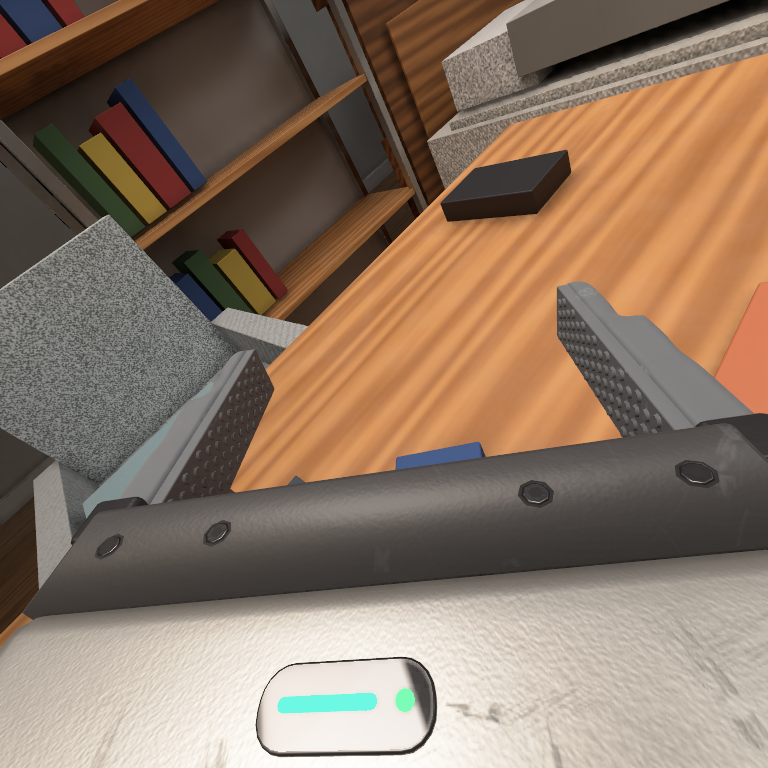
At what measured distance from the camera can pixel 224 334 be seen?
1.013 meters

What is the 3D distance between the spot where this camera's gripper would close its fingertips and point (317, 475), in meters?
0.230

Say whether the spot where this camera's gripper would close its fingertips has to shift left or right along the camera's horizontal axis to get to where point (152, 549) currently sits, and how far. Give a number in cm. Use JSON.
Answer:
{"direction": "left", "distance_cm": 4.5}

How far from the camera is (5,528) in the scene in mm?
2334

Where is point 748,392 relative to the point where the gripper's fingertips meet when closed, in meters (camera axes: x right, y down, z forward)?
(0.197, 0.020, 0.073)

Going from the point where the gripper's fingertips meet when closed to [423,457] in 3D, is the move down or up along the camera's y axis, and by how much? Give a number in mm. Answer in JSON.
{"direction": "down", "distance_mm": 66}

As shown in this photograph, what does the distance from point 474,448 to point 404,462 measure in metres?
0.049

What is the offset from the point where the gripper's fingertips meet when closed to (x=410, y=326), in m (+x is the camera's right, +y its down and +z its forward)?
(0.022, -0.047, 0.289)

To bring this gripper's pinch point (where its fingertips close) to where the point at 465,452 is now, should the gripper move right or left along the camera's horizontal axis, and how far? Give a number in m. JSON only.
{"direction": "right", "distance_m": 0.047}

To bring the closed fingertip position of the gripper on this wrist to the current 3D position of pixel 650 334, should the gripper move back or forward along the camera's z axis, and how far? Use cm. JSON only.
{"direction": "back", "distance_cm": 5.1}

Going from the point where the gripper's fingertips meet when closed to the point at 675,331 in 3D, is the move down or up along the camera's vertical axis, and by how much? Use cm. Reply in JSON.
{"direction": "up", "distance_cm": 2.1}

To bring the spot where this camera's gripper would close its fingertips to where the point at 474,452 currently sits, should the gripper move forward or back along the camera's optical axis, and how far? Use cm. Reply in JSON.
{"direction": "forward", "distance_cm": 10.9}

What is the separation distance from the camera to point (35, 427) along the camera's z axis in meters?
0.825

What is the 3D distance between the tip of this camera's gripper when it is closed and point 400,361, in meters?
0.255

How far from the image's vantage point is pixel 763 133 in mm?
385

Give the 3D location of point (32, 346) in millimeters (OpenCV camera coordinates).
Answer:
(-692, -74, 794)

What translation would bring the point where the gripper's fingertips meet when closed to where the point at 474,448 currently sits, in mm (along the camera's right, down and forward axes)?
(52, 58, 111)

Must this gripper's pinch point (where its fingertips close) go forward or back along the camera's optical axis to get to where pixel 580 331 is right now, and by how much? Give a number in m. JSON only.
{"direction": "back", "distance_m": 0.031}
